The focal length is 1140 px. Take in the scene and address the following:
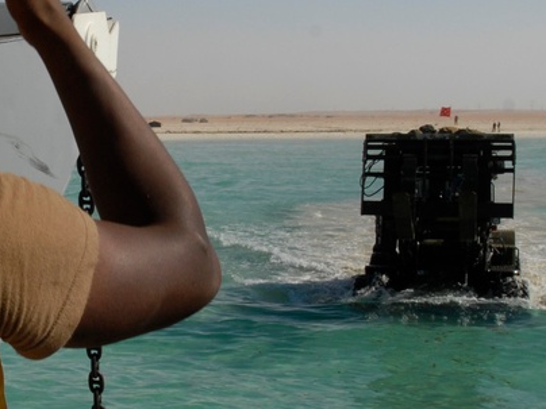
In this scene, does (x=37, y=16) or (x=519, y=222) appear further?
(x=519, y=222)

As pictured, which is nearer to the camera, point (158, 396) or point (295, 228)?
point (158, 396)

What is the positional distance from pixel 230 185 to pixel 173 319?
59.0 m

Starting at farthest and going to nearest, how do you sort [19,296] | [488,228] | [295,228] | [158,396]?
[295,228]
[488,228]
[158,396]
[19,296]

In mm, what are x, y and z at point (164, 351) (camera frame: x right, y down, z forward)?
(-1890, 2553, 19689)

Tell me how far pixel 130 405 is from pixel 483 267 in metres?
8.92

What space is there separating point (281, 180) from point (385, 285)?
41864 mm

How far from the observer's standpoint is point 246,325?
21.4 m

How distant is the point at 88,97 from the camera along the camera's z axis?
1.57m

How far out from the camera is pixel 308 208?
46981mm

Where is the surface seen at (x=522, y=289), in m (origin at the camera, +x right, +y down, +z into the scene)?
(4.75, 1.62, 22.37)

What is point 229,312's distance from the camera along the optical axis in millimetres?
22657

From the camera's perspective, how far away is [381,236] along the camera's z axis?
22.8 metres

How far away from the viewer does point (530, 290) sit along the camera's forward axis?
2434 cm

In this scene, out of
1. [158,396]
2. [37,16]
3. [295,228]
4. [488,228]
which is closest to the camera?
[37,16]

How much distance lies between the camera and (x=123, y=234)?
1.48 m

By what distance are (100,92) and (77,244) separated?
298 millimetres

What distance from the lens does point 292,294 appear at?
80.1 ft

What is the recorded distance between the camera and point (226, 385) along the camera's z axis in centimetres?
1729

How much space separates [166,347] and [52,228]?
18.9 metres

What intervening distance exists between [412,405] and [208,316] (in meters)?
6.66

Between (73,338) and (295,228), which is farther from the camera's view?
(295,228)

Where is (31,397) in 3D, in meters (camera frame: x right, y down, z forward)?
(-3.42, 2.75, 15.98)
